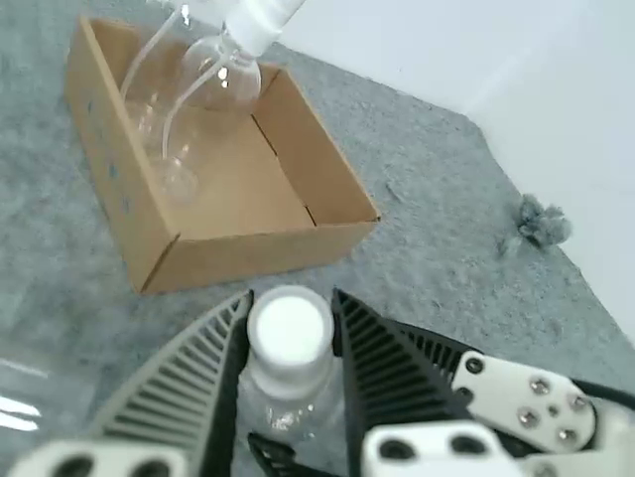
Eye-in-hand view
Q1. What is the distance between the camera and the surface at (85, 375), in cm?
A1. 19.5 centimetres.

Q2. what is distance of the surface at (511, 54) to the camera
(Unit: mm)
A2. Around 780 millimetres.

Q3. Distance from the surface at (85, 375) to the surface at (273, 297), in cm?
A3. 12.2 centimetres or so.

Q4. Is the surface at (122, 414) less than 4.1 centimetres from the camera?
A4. no

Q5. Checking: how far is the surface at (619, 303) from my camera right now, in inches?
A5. Roughly 26.6 inches from the viewpoint.

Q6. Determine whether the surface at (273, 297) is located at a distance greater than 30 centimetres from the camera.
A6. no

